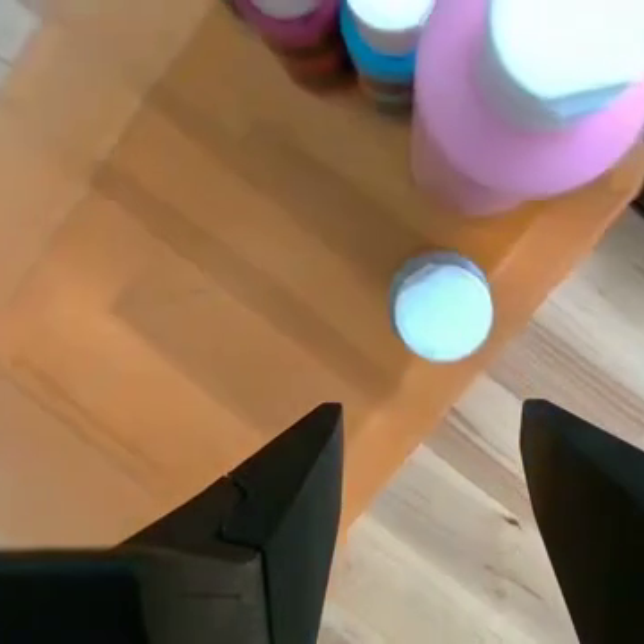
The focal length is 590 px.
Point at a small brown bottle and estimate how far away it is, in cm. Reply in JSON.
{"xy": [442, 310], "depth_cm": 16.5}
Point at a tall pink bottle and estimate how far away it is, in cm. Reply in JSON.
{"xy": [528, 90], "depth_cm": 9.4}
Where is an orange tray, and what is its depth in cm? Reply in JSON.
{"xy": [74, 360], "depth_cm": 27.0}
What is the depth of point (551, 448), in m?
0.090
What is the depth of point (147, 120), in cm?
25.6
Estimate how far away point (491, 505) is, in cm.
27.3
